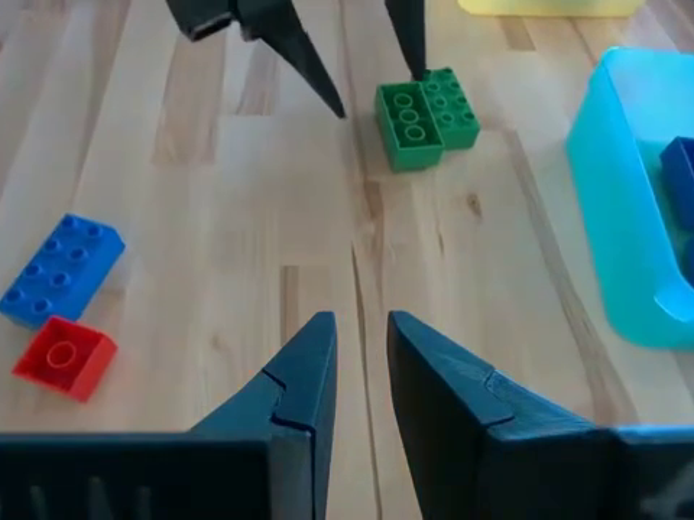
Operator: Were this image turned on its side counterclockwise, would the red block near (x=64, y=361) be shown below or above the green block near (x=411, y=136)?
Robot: below
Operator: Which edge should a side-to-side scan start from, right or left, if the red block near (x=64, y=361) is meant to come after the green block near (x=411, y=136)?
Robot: right
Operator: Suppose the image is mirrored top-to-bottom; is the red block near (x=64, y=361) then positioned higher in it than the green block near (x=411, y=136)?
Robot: yes
